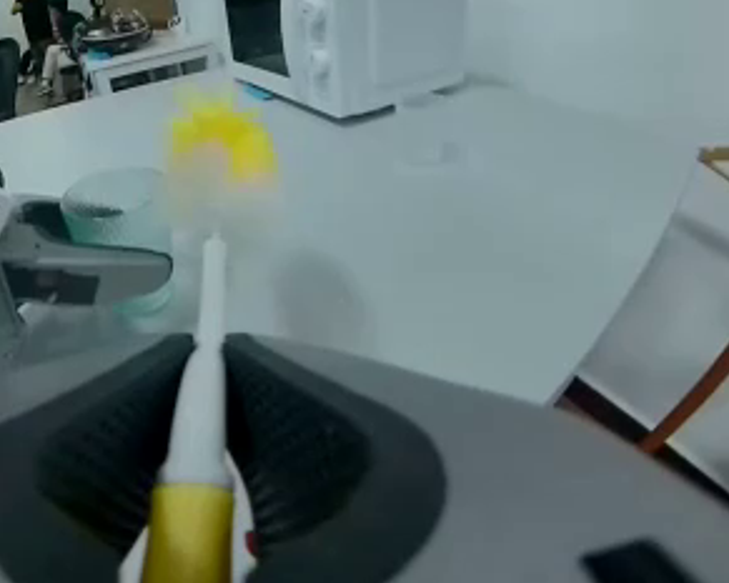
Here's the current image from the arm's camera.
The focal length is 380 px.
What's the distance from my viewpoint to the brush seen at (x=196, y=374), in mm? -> Looks like 104 millimetres.
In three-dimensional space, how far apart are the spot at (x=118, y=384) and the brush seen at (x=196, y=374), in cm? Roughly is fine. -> Roughly 3 centimetres.
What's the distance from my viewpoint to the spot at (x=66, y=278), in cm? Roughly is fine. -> Roughly 16 centimetres from the viewpoint.
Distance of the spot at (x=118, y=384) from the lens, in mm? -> 76 millimetres or so.
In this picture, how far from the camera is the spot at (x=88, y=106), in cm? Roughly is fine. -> The spot at (x=88, y=106) sits about 62 centimetres away.
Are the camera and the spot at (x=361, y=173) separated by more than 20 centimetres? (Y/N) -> Y
